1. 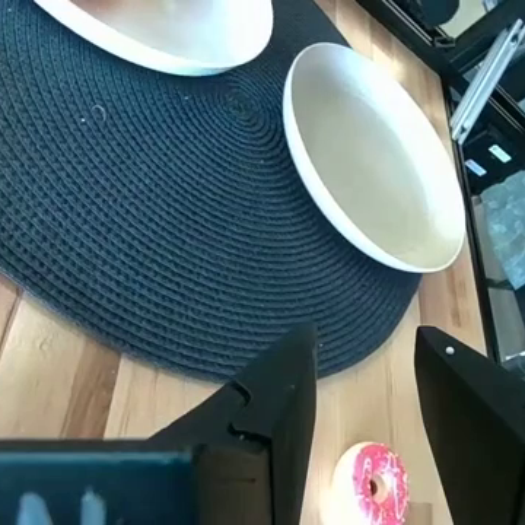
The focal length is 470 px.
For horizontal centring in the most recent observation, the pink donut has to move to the left.
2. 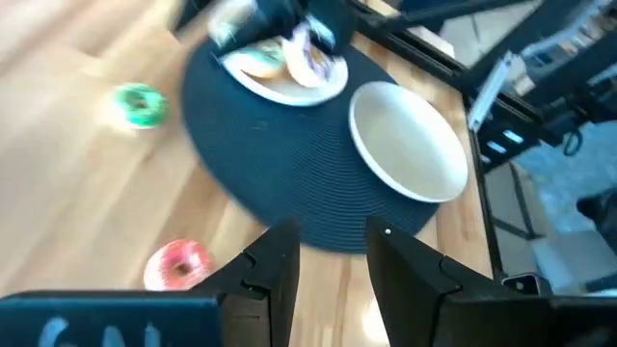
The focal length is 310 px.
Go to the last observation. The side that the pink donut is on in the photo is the left.
